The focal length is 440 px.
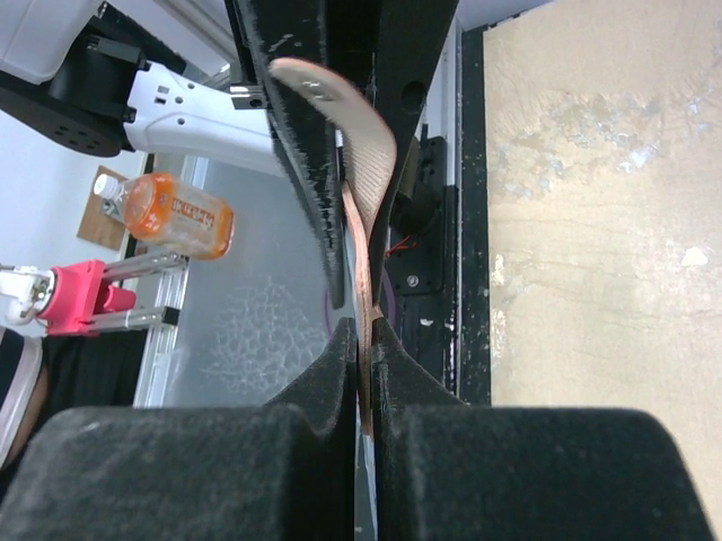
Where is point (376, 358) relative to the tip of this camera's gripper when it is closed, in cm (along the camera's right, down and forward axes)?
(0.3, 0.4, -4.5)

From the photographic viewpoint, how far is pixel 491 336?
452mm

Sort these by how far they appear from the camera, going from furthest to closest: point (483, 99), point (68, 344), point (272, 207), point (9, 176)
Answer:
1. point (9, 176)
2. point (68, 344)
3. point (272, 207)
4. point (483, 99)

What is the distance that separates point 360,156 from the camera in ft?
0.438

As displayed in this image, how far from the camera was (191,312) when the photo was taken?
74.8 centimetres

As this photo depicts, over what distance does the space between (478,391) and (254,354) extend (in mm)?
332

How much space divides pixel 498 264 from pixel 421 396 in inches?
16.13

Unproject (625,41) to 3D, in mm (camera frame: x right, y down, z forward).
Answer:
(270, -247, 458)

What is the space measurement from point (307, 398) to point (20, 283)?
103.7 centimetres

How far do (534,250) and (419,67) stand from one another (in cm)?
36.1

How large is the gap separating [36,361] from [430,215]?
92.4 cm

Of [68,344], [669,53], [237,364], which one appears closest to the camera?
[669,53]

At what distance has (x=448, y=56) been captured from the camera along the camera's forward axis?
0.590 metres

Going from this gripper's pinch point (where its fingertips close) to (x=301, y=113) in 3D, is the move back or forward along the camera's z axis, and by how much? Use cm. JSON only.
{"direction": "back", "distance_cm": 2.3}

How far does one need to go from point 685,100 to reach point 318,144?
433mm

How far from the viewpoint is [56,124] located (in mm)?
348

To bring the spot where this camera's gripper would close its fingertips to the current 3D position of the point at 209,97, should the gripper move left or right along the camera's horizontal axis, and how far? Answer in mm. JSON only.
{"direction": "left", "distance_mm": 133}

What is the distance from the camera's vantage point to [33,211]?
2.319 metres

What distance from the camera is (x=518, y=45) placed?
534 millimetres

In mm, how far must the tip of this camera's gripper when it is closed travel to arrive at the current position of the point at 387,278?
378

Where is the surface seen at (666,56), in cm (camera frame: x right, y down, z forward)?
(29.3, -21.6, 43.0)

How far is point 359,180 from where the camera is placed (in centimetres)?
13.9

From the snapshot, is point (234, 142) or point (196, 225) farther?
point (196, 225)

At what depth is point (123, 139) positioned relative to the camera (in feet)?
1.204

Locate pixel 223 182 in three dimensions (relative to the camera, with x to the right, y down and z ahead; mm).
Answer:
(-263, -172, 805)

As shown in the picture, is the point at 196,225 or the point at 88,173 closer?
the point at 196,225

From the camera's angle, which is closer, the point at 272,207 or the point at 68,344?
the point at 272,207
